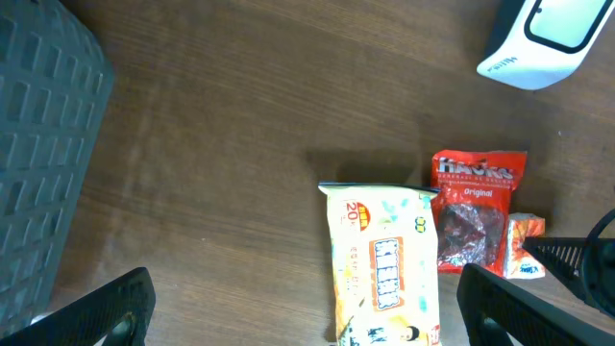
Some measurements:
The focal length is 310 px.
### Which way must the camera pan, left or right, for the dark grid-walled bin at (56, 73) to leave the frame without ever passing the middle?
right

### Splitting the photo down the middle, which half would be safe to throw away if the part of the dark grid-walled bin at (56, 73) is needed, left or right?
right

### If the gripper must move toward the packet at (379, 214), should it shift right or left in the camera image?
right

